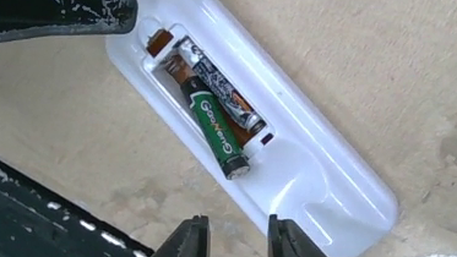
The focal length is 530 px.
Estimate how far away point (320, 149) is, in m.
0.192
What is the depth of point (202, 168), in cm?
23.1
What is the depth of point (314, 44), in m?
0.205
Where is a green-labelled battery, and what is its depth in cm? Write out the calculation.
Position in the image: (205, 108)
Edge pixels: (190, 77), (239, 175)
Apparent size = √((239 − 190)² + (175 − 77)²) = 110 px
Actual size ≈ 4.3 cm
Distance from the camera = focal length × actual size / apparent size = 530 × 4.3 / 110 = 20.7 cm
